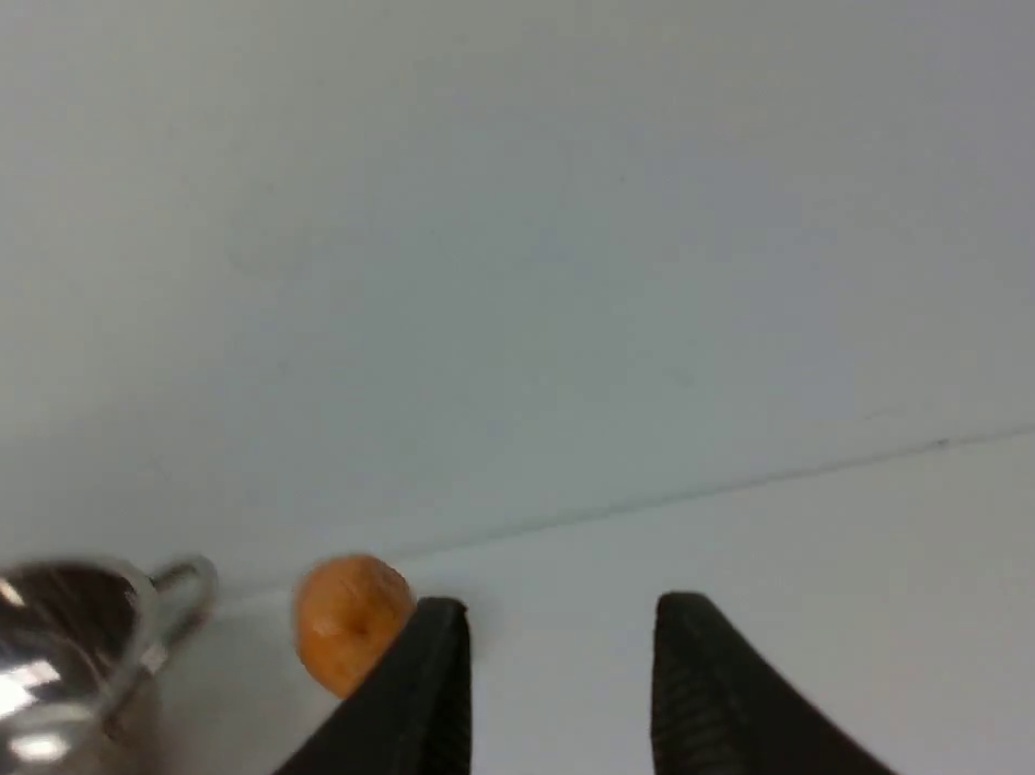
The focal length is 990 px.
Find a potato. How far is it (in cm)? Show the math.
Pixel: (349, 621)
Opposite edges: (303, 665), (385, 563)
Apparent size = sqrt((385 - 303)^2 + (665 - 563)^2) = 131 px
True size ≈ 6.4 cm
Depth = focal length * true size / apparent size = 990 * 6.4 / 131 = 48.4 cm
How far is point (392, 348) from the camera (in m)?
0.57
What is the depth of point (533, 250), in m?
0.54
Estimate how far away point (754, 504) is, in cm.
58.3
